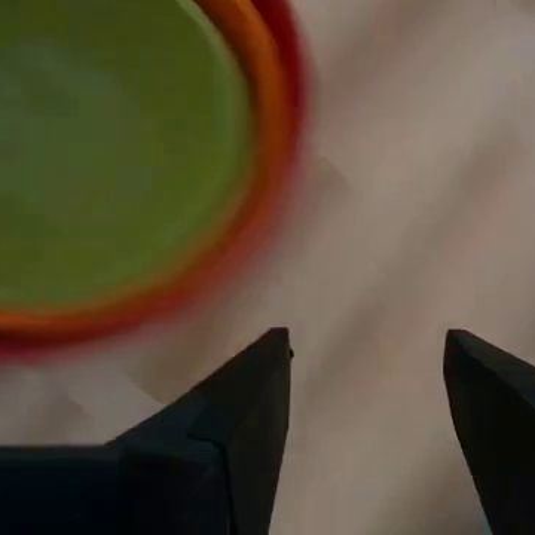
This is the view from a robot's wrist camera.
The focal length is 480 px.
Operator: Which way must you shift to be aligned with the orange bowl at (248, 228): left or right?
Robot: left
Operator: how much further forward from the jaw tips to the orange bowl at (248, 228)
Robot: 13.8 centimeters
